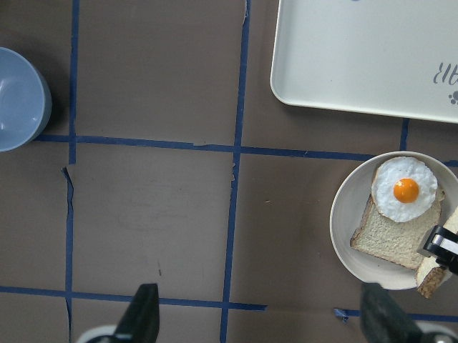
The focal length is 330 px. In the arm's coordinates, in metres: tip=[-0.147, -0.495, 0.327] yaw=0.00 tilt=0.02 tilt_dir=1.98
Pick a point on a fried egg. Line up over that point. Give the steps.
Fried egg: at (404, 185)
Spot straight below the gripper: (241, 191)
Gap right in the picture ≈ 0.222 m
Gap up in the picture ≈ 0.012 m
Picture right, in the arm's axes = (cos(yaw), sin(yaw)) = (cos(0.00), sin(0.00)) = (1.000, 0.000)
Picture up, in the arm's axes = (-sin(yaw), cos(yaw)) = (0.000, 1.000)
Move = gap right × picture right + gap up × picture up = 0.222 × (1.000, 0.000) + 0.012 × (0.000, 1.000) = (0.222, 0.012) m
Target = tip + move = (-0.147, -0.495) + (0.222, 0.012) = (0.075, -0.483) m
Length of the move = √(0.222² + 0.012²) = 0.222 m
Lined up before moving (within 0.02 m)? 0.222 ≥ 0.02, so no
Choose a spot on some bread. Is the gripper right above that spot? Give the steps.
Bread: at (391, 241)
Spot straight below the gripper: (241, 191)
Gap right in the picture ≈ 0.214 m
Gap up in the picture ≈ -0.071 m
Picture right, in the arm's axes = (cos(yaw), sin(yaw)) = (cos(0.00), sin(0.00)) = (1.000, 0.000)
Picture up, in the arm's axes = (-sin(yaw), cos(yaw)) = (0.000, 1.000)
Move = gap right × picture right + gap up × picture up = 0.214 × (1.000, 0.000) + (-0.071) × (0.000, 1.000) = (0.214, -0.071) m
Target = tip + move = (-0.147, -0.495) + (0.214, -0.071) = (0.067, -0.566) m
Length of the move = √(0.214² + (-0.071)²) = 0.225 m
Lined up (within 0.02 m)? 0.225 ≥ 0.02, so no
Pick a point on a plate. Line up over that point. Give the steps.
Plate: at (369, 268)
Spot straight below the gripper: (241, 191)
Gap right in the picture ≈ 0.188 m
Gap up in the picture ≈ -0.114 m
Picture right, in the arm's axes = (cos(yaw), sin(yaw)) = (cos(0.00), sin(0.00)) = (1.000, 0.000)
Picture up, in the arm's axes = (-sin(yaw), cos(yaw)) = (0.000, 1.000)
Move = gap right × picture right + gap up × picture up = 0.188 × (1.000, 0.000) + (-0.114) × (0.000, 1.000) = (0.188, -0.114) m
Target = tip + move = (-0.147, -0.495) + (0.188, -0.114) = (0.041, -0.609) m
Length of the move = √(0.188² + (-0.114)²) = 0.220 m
Lined up before moving (within 0.02 m)? 0.220 ≥ 0.02, so no
